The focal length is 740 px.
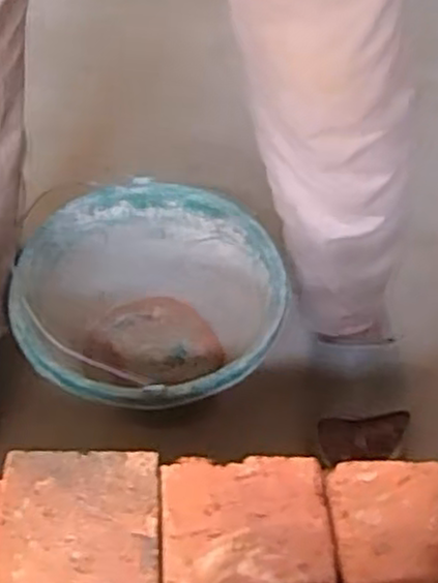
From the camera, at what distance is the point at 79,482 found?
45.0 cm

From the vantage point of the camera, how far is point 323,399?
832 mm

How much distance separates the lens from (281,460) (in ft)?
1.515

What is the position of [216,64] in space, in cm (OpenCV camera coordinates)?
(-0.7, -36.8, 119.9)

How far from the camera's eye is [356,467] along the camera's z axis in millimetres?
458

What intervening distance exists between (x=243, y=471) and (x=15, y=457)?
0.466ft

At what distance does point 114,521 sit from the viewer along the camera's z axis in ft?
1.441

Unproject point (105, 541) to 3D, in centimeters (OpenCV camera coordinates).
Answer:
(-6.8, 14.7, 43.3)

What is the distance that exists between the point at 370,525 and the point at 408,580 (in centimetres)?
3.4

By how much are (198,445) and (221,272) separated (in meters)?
0.193

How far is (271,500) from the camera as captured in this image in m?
0.448

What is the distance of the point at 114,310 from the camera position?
0.895 meters

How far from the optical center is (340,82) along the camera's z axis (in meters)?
0.511

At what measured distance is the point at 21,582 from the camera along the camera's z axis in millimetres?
419

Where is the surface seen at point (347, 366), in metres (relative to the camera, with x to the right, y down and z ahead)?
(0.139, 0.083, 0.844)
